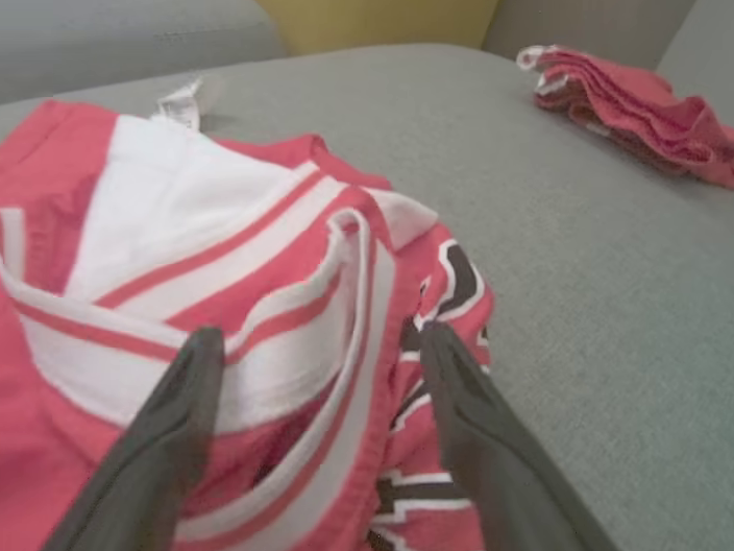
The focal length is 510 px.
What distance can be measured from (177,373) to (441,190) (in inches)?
8.82

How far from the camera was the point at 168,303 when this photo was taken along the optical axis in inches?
4.67

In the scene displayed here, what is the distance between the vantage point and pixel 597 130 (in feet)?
1.401

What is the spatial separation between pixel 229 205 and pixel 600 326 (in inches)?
7.09

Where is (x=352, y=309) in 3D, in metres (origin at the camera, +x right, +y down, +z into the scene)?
(-0.003, 0.008, 0.120)

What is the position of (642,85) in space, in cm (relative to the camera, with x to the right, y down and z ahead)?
(19.8, -13.7, 38.5)

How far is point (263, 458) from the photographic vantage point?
99 mm

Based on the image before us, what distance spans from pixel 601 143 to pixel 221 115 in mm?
290

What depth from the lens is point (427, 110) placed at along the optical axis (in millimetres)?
376

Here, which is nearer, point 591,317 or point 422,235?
point 422,235

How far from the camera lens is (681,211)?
0.359 m

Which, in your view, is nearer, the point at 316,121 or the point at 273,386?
the point at 273,386

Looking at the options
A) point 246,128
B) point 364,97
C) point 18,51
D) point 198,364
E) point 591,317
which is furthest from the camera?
point 18,51

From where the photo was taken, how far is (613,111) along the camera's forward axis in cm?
38.9

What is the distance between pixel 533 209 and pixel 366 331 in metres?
0.209

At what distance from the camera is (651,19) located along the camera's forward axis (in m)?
0.738

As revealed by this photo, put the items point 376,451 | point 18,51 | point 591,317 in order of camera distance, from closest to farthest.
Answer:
point 376,451
point 591,317
point 18,51

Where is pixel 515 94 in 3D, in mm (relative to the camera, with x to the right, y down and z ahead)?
(127, -156, 456)

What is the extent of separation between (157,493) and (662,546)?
175mm

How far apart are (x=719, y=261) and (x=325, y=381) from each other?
1.020 ft

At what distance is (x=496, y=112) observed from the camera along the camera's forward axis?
1.330ft

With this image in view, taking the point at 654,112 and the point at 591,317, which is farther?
the point at 654,112

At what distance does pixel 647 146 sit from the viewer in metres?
0.404
